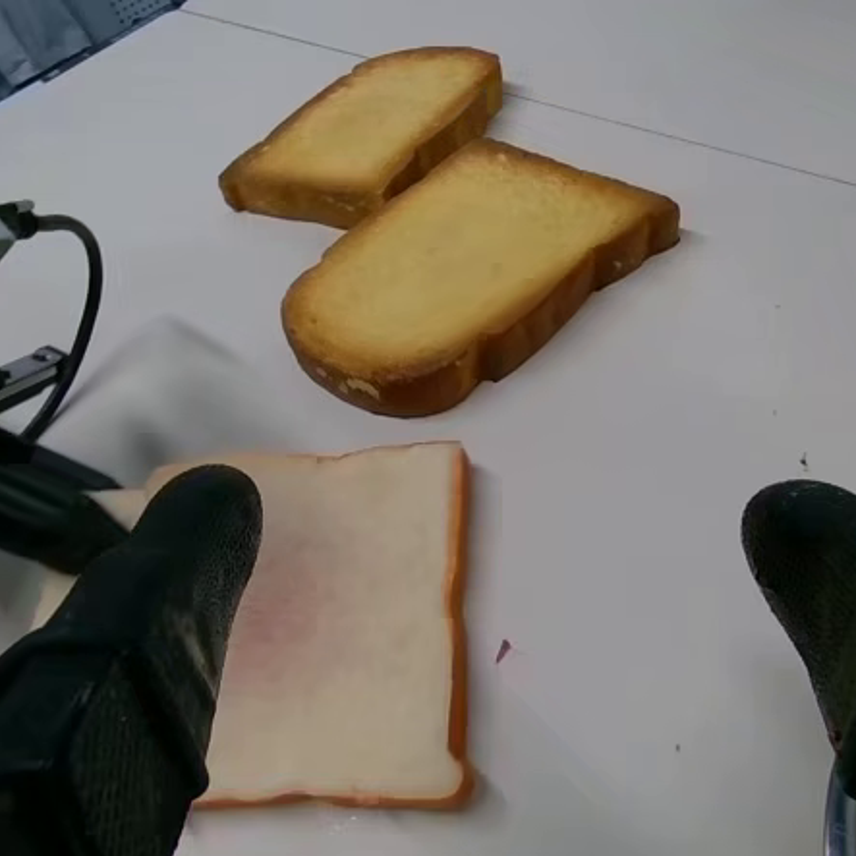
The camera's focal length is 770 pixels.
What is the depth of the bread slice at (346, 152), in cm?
40.2
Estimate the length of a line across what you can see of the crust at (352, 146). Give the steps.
Real span ~ 14.3 cm
Endpoints: (260, 212), (486, 52)
Apparent span = sqrt((486 - 260)**2 + (212 - 52)**2) = 277 px
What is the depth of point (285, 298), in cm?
30.9
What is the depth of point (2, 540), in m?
0.22
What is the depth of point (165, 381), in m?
0.32
